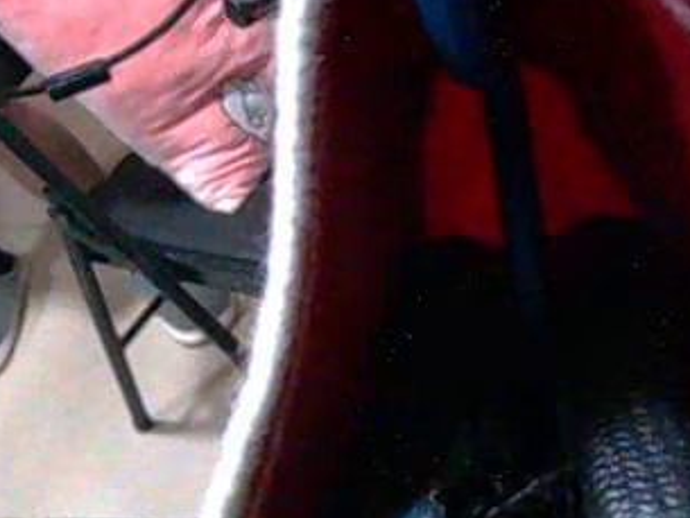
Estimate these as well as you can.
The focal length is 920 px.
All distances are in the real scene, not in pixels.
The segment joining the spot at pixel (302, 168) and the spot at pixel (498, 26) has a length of 2.1 cm.
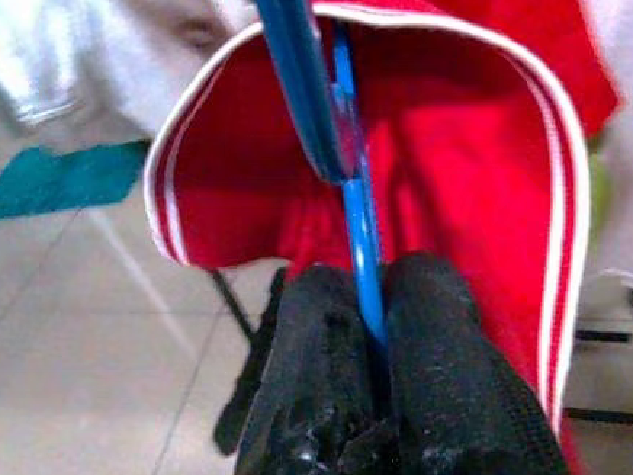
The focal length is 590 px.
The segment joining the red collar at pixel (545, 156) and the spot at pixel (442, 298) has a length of 5.2 cm.
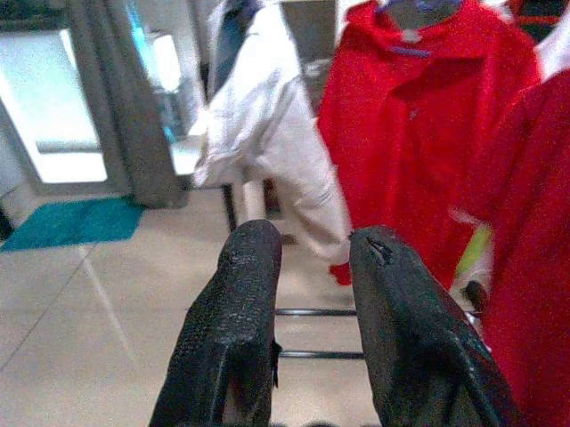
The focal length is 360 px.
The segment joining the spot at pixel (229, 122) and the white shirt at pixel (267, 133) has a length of 6.1 cm.
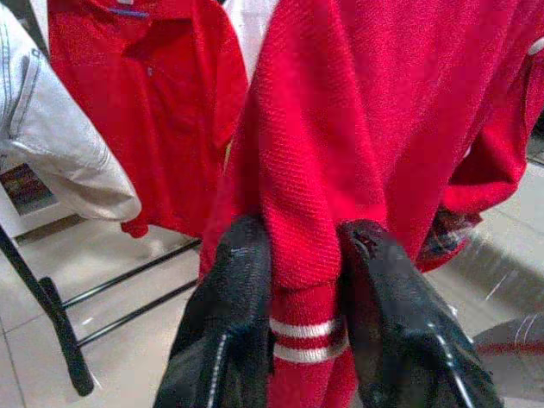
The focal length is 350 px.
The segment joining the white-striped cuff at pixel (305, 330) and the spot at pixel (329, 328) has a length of 0.6 cm.
